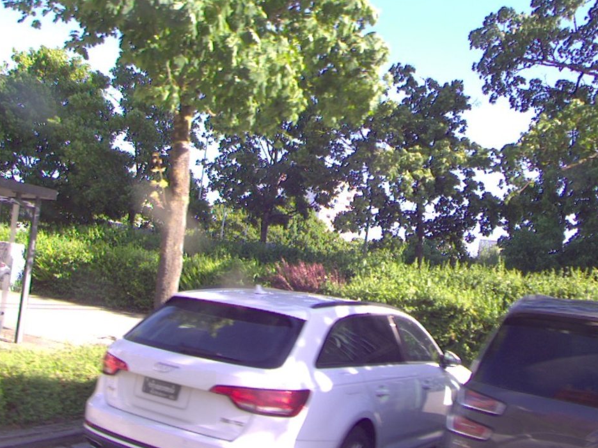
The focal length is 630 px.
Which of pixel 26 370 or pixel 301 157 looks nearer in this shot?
pixel 26 370

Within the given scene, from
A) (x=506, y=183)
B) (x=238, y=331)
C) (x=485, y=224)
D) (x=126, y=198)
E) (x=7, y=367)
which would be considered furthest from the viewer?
(x=126, y=198)

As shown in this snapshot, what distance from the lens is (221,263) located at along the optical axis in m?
17.1

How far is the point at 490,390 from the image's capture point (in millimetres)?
3103

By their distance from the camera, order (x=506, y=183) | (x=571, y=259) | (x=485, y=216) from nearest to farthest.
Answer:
1. (x=506, y=183)
2. (x=485, y=216)
3. (x=571, y=259)

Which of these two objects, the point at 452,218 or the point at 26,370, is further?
the point at 452,218

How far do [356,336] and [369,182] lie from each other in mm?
14300

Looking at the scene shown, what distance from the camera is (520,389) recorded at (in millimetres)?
3049

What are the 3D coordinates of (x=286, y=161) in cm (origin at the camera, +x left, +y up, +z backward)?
(46, 217, -2336)

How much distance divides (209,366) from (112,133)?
2854 cm

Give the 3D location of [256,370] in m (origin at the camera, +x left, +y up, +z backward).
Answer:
(0.24, -0.82, -3.58)

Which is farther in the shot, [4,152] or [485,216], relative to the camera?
[4,152]

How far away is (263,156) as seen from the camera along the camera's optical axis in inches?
1006

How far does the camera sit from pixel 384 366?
4.59 metres

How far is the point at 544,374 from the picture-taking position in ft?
10.3

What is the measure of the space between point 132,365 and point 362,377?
4.99 ft

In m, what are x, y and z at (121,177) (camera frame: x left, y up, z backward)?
(8.65, 2.13, -31.30)

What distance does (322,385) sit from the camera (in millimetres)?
3762

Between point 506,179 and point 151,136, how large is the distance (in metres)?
15.5

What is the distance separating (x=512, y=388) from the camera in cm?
307

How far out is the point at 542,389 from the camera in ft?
9.64

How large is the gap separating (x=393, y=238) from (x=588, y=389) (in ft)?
56.7

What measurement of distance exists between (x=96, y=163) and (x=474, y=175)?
1558cm
